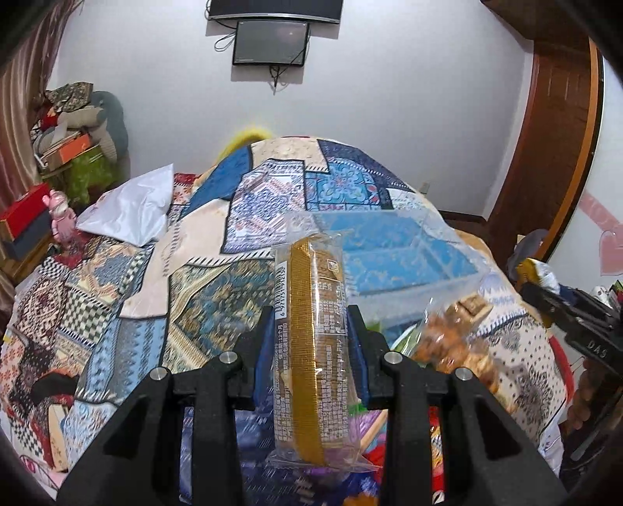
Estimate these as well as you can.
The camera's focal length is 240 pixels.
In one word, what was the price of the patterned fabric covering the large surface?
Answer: Unknown
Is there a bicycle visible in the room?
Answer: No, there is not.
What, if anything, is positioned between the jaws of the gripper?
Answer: A clear plastic food package
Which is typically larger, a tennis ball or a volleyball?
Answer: A volleyball is typically larger than a tennis ball.
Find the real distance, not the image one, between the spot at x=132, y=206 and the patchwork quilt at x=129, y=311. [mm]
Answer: 594mm
